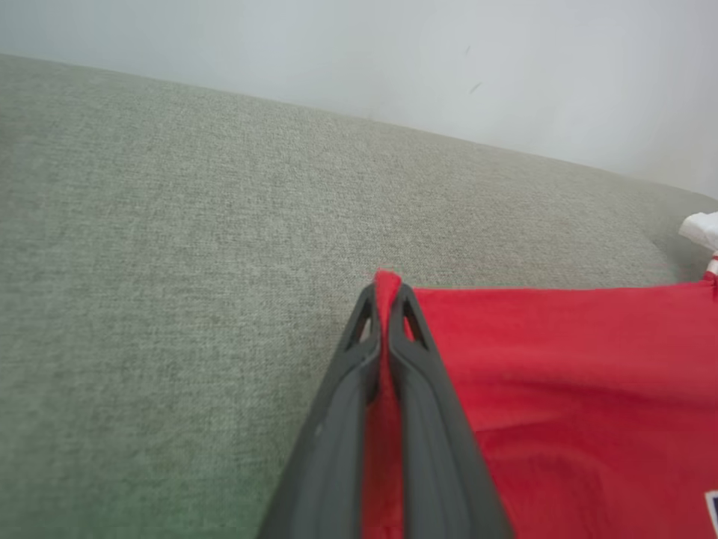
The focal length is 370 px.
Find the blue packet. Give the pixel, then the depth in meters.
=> not visible
